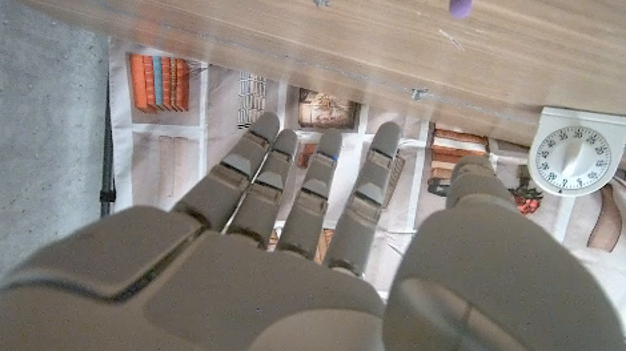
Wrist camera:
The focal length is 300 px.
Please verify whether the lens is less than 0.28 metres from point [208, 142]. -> No
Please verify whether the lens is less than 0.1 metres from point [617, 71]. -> No
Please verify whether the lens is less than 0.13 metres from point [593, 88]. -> No
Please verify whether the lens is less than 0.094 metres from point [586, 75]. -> No
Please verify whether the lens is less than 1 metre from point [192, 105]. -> Yes
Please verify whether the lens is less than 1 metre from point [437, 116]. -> Yes
